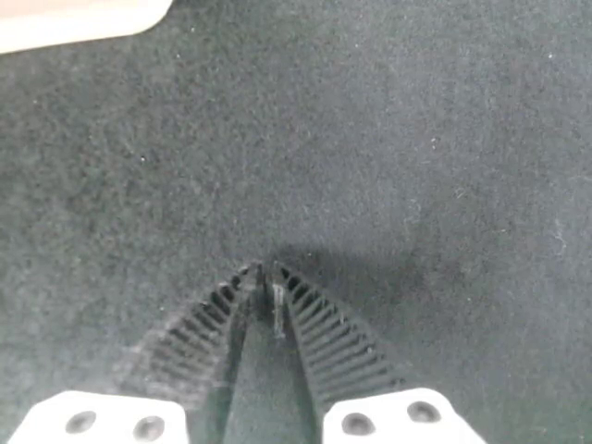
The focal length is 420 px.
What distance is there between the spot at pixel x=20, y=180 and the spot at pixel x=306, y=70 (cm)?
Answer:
Approx. 9.2 centimetres
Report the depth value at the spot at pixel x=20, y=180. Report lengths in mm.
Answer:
Approx. 123 millimetres
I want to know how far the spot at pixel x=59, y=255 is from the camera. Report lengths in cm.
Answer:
Approx. 12.4 centimetres
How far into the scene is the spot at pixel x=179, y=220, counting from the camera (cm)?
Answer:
Approx. 12.9 centimetres
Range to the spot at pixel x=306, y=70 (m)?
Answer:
Approx. 0.134 metres
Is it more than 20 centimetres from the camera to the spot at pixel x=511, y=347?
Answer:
No
